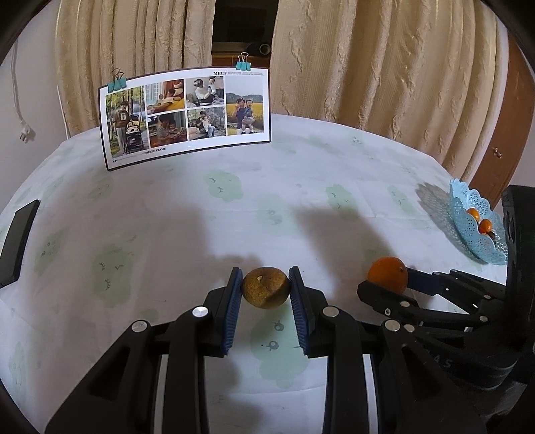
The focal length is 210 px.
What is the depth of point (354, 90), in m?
0.556
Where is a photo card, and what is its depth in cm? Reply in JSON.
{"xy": [187, 114], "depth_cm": 27.6}
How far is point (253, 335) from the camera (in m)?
0.129
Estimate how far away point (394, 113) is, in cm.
57.0
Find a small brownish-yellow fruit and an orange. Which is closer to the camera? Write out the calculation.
Small brownish-yellow fruit: pixel (266, 294), depth ~ 10.4 cm
Orange: pixel (388, 279), depth ~ 14.2 cm
Depths: 10.4 < 14.2
Closer: small brownish-yellow fruit
